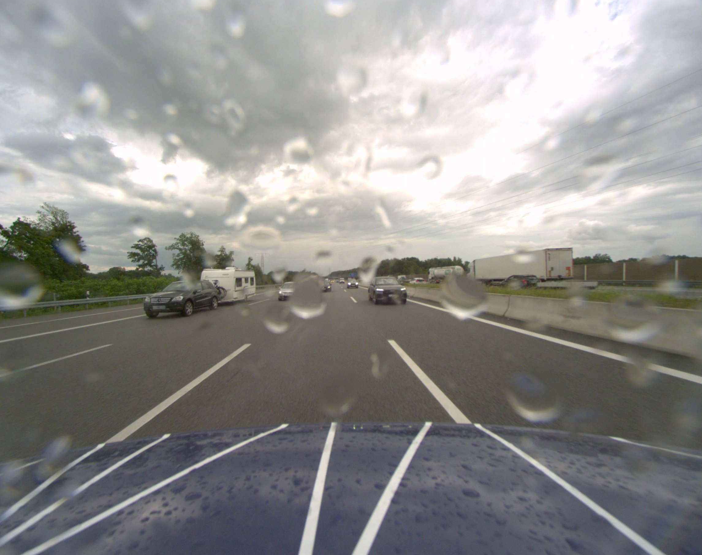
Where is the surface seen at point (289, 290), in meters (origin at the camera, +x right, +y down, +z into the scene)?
(-5.00, 1.09, 21.90)

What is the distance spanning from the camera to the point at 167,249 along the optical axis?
6013 cm

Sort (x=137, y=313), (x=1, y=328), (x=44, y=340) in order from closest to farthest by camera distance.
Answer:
(x=44, y=340), (x=1, y=328), (x=137, y=313)

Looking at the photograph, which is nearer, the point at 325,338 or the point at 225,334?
the point at 325,338

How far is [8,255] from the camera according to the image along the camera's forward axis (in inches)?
761

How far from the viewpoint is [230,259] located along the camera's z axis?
69273 millimetres

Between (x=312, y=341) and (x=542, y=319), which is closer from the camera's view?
(x=312, y=341)

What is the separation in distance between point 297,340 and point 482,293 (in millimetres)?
9081

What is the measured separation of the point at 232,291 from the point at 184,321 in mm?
6450

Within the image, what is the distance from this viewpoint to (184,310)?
12.5 metres

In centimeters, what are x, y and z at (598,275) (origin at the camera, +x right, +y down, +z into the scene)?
(3357, -24, 4025)

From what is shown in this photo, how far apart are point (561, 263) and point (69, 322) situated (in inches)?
1401

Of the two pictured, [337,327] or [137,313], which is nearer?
[337,327]

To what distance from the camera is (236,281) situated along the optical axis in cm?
1886

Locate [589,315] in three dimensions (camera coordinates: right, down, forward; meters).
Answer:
(5.83, 0.94, 7.23)

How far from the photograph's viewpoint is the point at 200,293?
13881 millimetres

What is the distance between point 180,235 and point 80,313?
50099mm

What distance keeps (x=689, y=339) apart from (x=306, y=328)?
870 centimetres

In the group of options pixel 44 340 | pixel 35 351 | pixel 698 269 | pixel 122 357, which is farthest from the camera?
pixel 698 269

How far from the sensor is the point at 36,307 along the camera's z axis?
1563cm

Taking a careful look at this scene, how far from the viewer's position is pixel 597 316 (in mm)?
7042

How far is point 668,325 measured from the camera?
18.4 feet

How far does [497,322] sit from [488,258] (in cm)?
3055
